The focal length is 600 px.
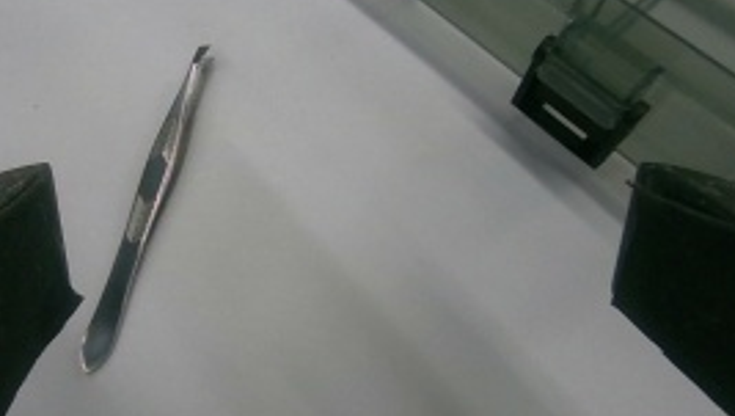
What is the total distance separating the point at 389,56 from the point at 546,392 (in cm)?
9.5

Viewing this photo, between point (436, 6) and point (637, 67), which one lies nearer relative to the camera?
point (637, 67)

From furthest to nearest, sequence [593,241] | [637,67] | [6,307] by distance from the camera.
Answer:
[593,241] > [637,67] > [6,307]

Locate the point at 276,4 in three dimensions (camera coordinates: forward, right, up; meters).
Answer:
(0.175, -0.027, 0.061)

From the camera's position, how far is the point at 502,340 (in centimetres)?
14.0

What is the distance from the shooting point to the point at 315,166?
15.5cm

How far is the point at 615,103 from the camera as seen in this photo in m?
0.132

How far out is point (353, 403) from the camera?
133 mm

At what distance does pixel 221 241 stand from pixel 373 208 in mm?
39

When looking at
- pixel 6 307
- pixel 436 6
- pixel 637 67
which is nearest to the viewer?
pixel 6 307

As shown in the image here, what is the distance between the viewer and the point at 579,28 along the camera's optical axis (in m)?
0.132

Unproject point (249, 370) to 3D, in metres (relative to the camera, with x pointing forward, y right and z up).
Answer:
(0.134, -0.027, -0.037)

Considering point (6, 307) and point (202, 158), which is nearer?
point (6, 307)

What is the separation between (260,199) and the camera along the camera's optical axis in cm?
15.1

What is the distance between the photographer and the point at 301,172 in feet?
0.506

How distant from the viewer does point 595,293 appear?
145 millimetres

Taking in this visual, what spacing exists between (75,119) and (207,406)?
0.284 feet

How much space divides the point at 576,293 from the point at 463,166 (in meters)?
0.040

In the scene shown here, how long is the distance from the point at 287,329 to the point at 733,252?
9.0 cm

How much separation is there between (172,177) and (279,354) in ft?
0.174

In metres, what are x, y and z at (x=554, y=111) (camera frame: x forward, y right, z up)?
(0.147, 0.044, 0.023)

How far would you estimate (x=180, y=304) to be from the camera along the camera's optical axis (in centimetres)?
13.9

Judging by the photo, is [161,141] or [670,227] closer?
[670,227]
